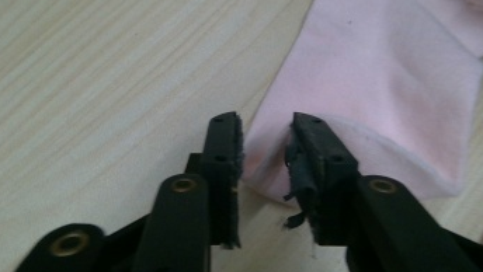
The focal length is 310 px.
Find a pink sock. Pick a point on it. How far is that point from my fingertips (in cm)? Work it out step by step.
Where the fingertips would meet: at (264, 143), depth: about 11.4 cm
Pink sock: at (410, 14), depth: about 14.6 cm
Ahead = object depth - fingertip depth = 14.6 - 11.4 = 3.2 cm
Right of the fingertips: about 7.4 cm
Down from the fingertips: about -6.0 cm
Distance = sqrt(ahead^2 + right^2 + down^2) = sqrt(3.2^2 + 7.4^2 + (-6.0)^2) = 10.0 cm
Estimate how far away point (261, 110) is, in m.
0.135
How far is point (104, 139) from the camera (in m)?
0.133
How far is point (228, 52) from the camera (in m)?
0.144
